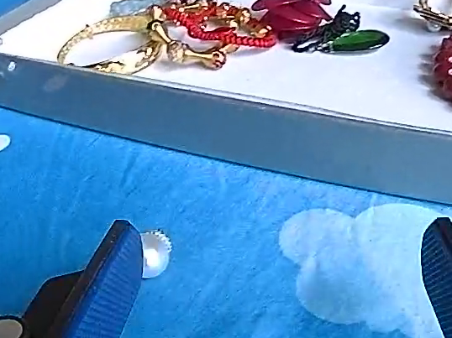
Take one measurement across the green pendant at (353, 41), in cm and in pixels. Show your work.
Physical size: about 3.3 cm
Endpoints: (325, 46), (388, 37)
Size in pixels = sqrt((388 - 325)^2 + (46 - 37)^2) = 64 px
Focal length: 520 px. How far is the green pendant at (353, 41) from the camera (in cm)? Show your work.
Distance = focal length * physical size / size in pixels = 520 * 3.3 / 64 = 26.8 cm
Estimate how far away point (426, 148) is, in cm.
16.0
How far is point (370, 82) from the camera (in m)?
0.238
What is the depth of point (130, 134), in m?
0.202
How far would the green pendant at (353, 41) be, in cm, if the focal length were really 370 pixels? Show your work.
Distance = focal length * physical size / size in pixels = 370 * 3.3 / 64 = 19.1 cm
